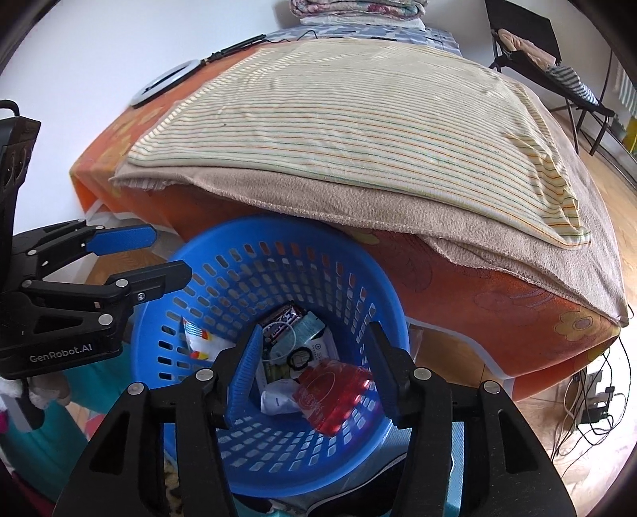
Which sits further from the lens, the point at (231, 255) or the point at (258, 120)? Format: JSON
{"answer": "point at (231, 255)"}

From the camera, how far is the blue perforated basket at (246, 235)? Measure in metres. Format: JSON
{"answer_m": 0.242}

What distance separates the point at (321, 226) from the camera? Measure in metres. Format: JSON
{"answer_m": 0.205}

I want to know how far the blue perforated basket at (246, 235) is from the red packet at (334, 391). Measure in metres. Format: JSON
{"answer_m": 0.183}

